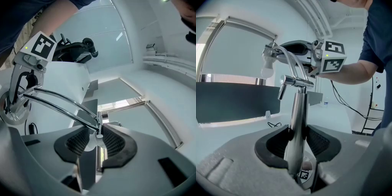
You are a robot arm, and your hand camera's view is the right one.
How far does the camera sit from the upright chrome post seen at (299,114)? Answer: 9.7 cm
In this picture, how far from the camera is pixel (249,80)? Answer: 65.8 cm
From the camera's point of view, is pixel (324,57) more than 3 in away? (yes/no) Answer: Yes
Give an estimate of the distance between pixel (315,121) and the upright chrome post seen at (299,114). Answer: 48.2 cm
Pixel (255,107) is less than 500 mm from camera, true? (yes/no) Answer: Yes
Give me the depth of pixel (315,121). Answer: 49.4 cm
